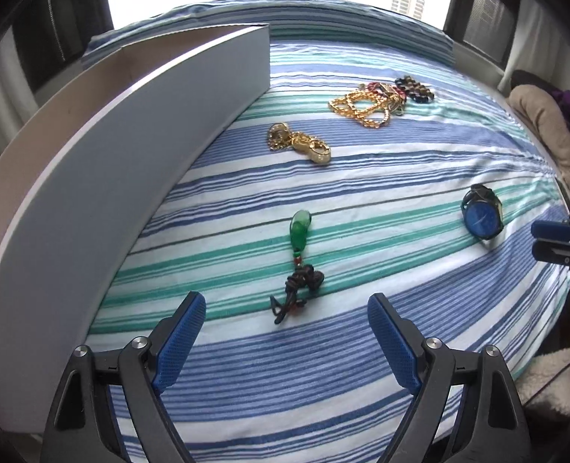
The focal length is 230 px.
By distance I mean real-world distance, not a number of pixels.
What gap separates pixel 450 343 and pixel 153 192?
0.255m

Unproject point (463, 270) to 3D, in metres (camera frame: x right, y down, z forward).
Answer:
(0.150, 0.032, 0.149)

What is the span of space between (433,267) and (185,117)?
0.759 feet

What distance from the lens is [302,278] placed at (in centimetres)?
14.0

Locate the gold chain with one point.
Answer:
[300, 142]

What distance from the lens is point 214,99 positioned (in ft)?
0.602

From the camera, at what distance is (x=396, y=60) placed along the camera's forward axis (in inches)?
16.04

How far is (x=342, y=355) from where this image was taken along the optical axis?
123 mm

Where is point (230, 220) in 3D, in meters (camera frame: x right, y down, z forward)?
(-0.041, -0.008, 0.169)

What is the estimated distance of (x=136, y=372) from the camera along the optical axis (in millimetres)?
52

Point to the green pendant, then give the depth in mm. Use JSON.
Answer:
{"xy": [301, 225], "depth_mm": 161}

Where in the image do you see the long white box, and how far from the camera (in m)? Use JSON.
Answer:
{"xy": [112, 161], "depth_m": 0.110}

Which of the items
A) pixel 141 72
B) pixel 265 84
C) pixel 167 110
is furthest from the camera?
pixel 141 72

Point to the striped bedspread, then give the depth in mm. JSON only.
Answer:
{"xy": [361, 164], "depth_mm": 202}

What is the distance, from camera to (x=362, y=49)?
422mm

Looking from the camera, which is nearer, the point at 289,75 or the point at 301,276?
the point at 301,276

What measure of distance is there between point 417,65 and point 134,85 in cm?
64.2

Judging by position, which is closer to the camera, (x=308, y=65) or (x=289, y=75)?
(x=289, y=75)

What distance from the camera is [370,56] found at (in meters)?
0.399

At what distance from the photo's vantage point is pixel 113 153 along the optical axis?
108 mm

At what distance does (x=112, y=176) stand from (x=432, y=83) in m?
0.576
